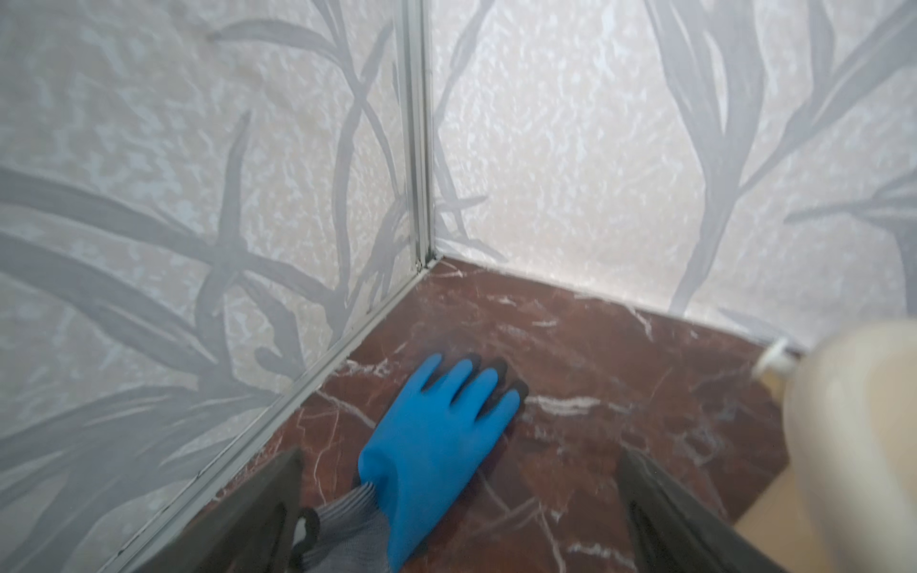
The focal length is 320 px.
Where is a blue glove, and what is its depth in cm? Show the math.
Location: (431, 442)
Opposite edges: (378, 424), (465, 485)
Apparent span = √((465 - 378)² + (485 - 424)²) = 106 px
Actual span ≈ 7.8 cm
Depth = focal length · actual span / apparent span = 320 · 7.8 / 106 = 23.5 cm
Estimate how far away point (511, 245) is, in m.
0.506
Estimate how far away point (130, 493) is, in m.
0.253
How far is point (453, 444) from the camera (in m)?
0.242
